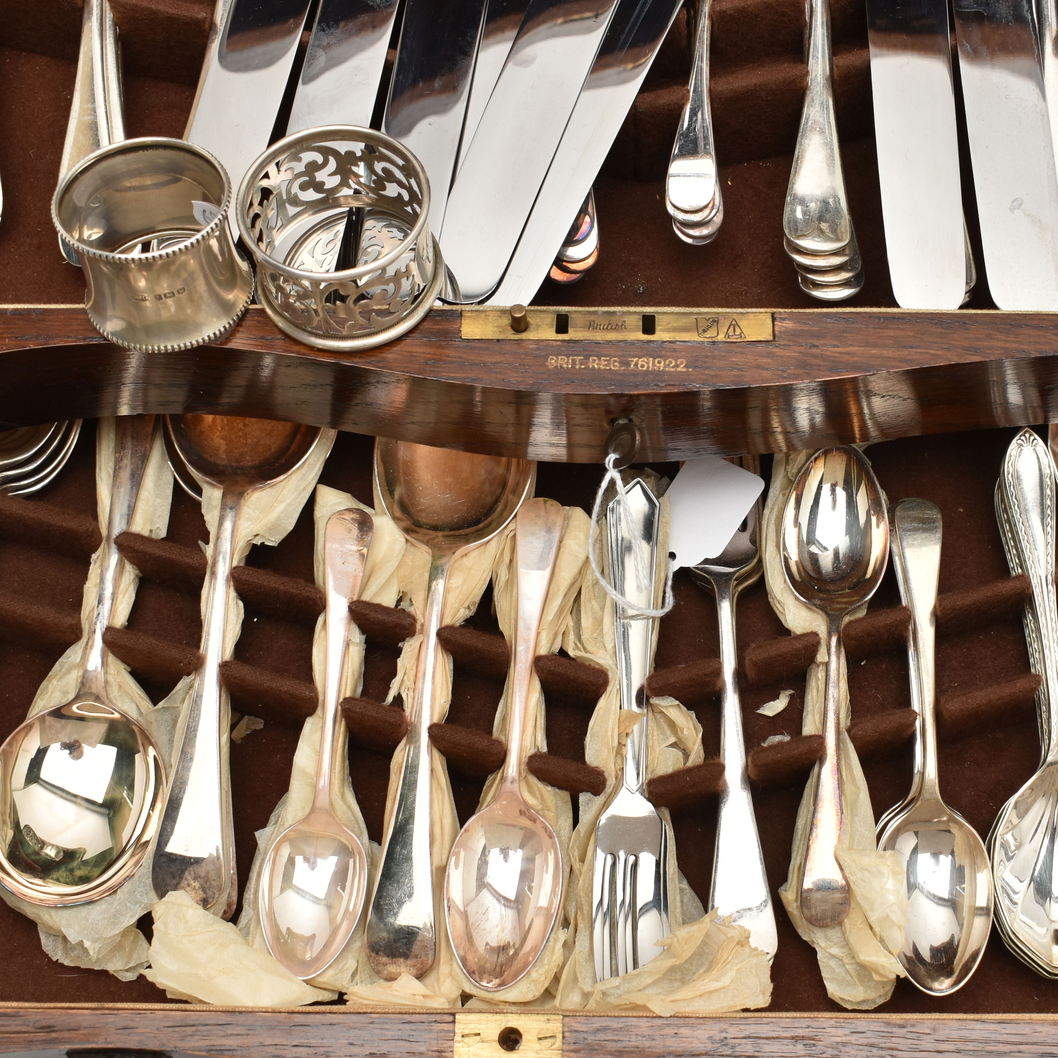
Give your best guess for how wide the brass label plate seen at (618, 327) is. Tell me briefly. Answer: Around 0.8 cm, I'd say.
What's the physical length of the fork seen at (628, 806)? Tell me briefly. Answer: around 14.2 cm
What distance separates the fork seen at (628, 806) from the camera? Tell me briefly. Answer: 52.3 cm.
